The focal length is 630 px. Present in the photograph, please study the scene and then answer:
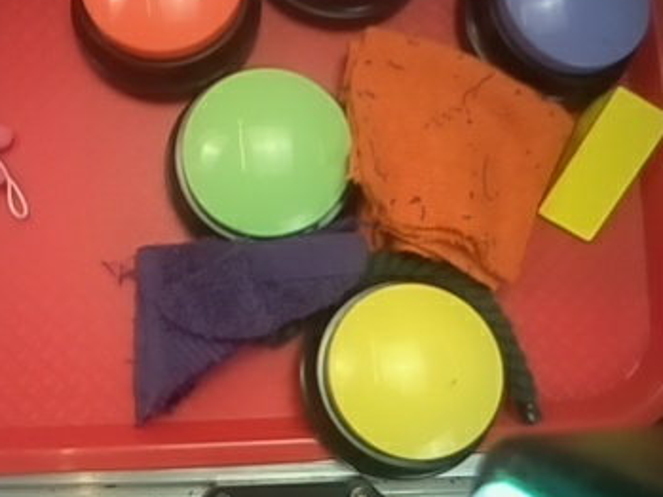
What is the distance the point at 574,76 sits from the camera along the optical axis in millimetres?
310

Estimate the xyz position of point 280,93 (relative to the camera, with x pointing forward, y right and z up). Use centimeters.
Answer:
(27.2, -2.1, 6.6)

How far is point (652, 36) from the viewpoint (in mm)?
344

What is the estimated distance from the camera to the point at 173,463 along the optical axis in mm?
262

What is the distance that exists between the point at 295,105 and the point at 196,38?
0.050m

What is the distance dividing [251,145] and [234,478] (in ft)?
0.478

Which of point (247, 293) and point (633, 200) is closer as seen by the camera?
point (247, 293)

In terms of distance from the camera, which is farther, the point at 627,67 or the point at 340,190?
the point at 627,67

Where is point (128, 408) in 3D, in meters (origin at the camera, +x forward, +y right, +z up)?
(0.271, -0.091, -0.072)

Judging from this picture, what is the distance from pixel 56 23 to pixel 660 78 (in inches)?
11.89

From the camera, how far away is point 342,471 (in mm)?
271

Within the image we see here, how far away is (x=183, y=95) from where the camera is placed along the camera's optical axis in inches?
11.65

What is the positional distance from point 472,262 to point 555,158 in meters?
0.073

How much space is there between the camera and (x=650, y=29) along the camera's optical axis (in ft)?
1.131

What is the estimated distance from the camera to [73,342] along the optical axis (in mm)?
272

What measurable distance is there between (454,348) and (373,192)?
7.1cm

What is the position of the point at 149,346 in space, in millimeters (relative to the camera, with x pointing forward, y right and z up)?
(261, -77, -41)

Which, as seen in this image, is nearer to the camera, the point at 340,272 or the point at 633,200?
the point at 340,272

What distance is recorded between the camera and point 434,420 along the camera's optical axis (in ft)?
0.829

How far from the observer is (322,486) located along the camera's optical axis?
25.9cm

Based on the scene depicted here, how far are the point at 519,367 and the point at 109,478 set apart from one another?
193 mm
